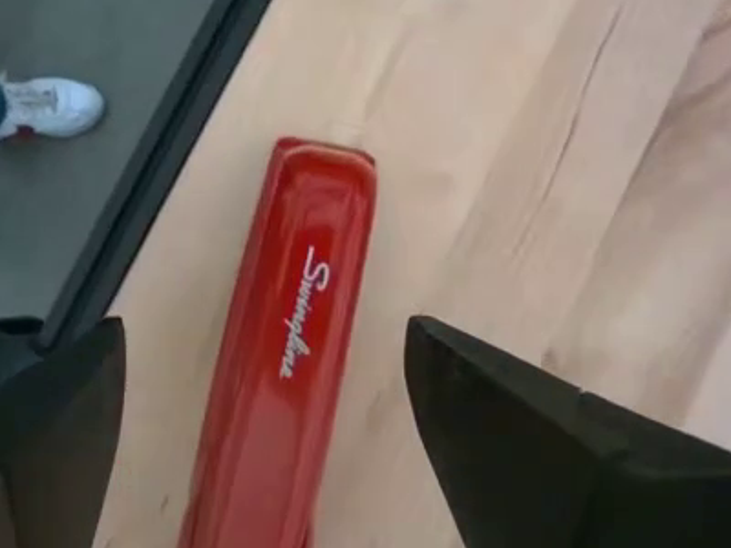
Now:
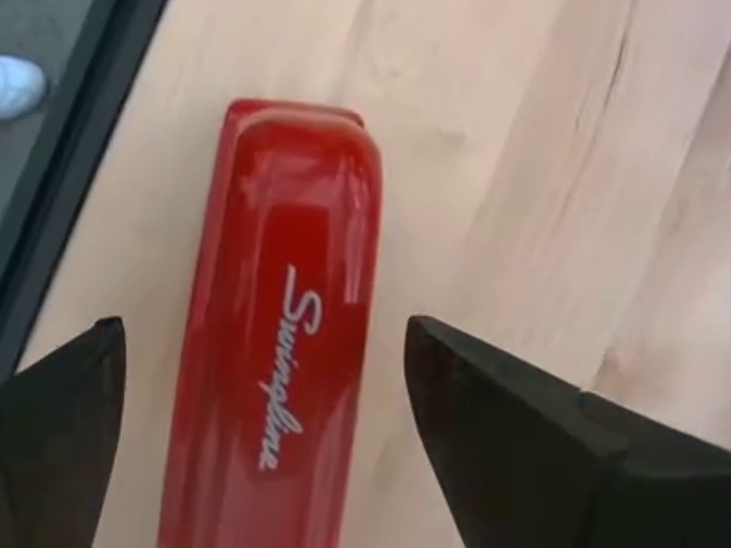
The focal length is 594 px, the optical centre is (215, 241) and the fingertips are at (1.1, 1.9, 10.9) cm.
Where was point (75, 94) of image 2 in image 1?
[166, 122]
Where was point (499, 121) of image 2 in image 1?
[478, 169]
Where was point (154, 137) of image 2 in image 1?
[221, 159]
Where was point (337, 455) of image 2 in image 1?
[328, 389]
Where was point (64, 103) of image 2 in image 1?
[156, 128]
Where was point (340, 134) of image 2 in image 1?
[355, 166]
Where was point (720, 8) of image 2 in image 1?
[648, 103]
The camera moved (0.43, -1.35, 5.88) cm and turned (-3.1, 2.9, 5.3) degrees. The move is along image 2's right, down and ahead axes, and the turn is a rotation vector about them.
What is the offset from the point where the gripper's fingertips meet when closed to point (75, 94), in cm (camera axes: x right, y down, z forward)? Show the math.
Match in image 1: (166, 122)
Lens distortion: small
Corrected for the turn = (166, 122) rotated by (3.1, -2.9, -5.3) degrees = (122, 94)
Disparity in x = 122 - 75 = 47 px
Pixels from centre = 122 - 215 = -93 px
Depth = (focal length * move right - pixels from centre * move ahead) / disparity = (594 * 0.43 - (-93) * 5.88) / 47 = (255.42 - (-546.84)) / 47 = 802.26 / 47 = 17.1 cm
Right of the camera = (x - centre x) * depth / focal length = (75 - 215) * 17.1 / 594 = -4.0 cm
Down from the camera = (y - centre y) * depth / focal length = (94 - 241) * 17.1 / 594 = -4.2 cm
Offset = (right, down, depth) - fingertips = (-4.0, -4.2, 17.1) - (1.1, 1.9, 10.9) = (-5.1, -6.1, 6.2) cm
Between the fingers? no
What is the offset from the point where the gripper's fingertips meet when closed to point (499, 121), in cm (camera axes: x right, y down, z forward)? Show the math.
Match in image 1: (478, 169)
Lens distortion: small
Corrected for the turn = (478, 169) rotated by (3.1, -2.9, -5.3) degrees = (436, 116)
Disparity in x = 436 - 499 = -63 px
Pixels from centre = 436 - 215 = 221 px
Depth = (focal length * move right - pixels from centre * move ahead) / disparity = (594 * 0.43 - 221 * 5.88) / (-63) = (255.42 - 1299.48) / (-63) = -1044.06 / (-63) = 16.6 cm
Right of the camera = (x - centre x) * depth / focal length = (499 - 215) * 16.6 / 594 = 7.9 cm
Down from the camera = (y - centre y) * depth / focal length = (121 - 241) * 16.6 / 594 = -3.4 cm
Offset = (right, down, depth) - fingertips = (7.9, -3.4, 16.6) - (1.1, 1.9, 10.9) = (6.8, -5.3, 5.7) cm
Between the fingers? no
